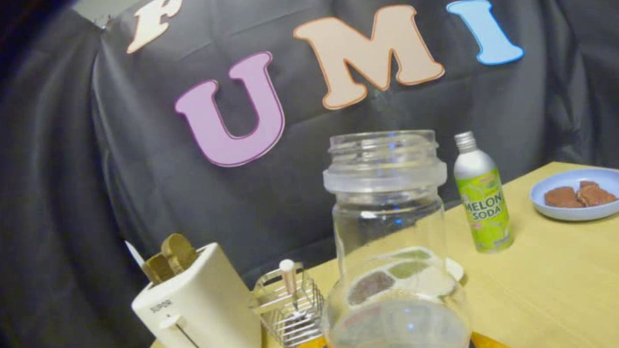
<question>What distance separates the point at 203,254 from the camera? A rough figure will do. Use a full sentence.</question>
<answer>The point at 203,254 appears at a camera distance of 41 centimeters.</answer>
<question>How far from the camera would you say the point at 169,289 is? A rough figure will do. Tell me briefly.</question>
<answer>The point at 169,289 is at a depth of 28 centimeters.</answer>
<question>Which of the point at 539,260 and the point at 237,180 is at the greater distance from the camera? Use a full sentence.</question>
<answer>Of the point at 539,260 and the point at 237,180, the one farther from the camera is the point at 237,180.</answer>
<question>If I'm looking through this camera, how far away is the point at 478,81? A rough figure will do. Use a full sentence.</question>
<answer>Along the camera's viewing axis, the point at 478,81 is 64 centimeters out.</answer>
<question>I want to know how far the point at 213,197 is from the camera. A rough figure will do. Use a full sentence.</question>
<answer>The estimated depth of the point at 213,197 from the camera is 73 centimeters.</answer>
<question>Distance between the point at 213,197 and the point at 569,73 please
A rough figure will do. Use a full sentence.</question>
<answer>The distance from the point at 213,197 to the point at 569,73 is 117 centimeters.</answer>
